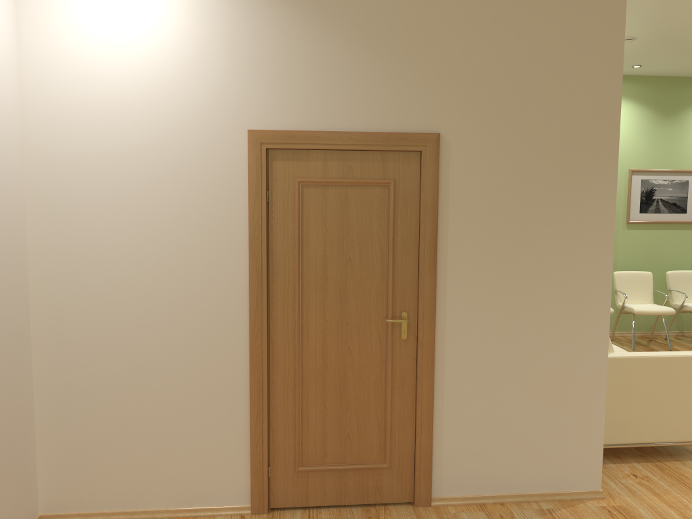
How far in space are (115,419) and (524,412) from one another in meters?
2.29

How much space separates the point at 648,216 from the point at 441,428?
18.7 feet

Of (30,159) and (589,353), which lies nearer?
(30,159)

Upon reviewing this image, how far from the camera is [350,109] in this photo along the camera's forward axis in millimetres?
3201

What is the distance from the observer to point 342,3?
10.3ft

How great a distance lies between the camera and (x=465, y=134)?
10.7 ft

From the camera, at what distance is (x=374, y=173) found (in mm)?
3256

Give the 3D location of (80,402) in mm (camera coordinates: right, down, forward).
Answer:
(-1420, 765, 3209)

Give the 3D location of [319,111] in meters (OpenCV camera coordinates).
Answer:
(-0.14, -0.78, 3.18)

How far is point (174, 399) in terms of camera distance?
3.26 metres

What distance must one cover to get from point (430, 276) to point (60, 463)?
225cm

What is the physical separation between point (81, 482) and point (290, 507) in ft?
3.77

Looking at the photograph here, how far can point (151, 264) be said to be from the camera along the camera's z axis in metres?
3.18

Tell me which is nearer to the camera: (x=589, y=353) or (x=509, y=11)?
(x=509, y=11)

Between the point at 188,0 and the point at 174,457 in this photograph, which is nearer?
the point at 188,0

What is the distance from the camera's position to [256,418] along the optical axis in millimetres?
3295

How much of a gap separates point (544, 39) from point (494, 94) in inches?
15.9

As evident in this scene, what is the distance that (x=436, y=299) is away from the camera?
11.0ft

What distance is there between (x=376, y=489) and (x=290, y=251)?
1459mm

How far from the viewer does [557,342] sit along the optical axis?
136 inches

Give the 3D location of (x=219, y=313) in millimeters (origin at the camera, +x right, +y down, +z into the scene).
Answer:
(-681, 294, 3238)
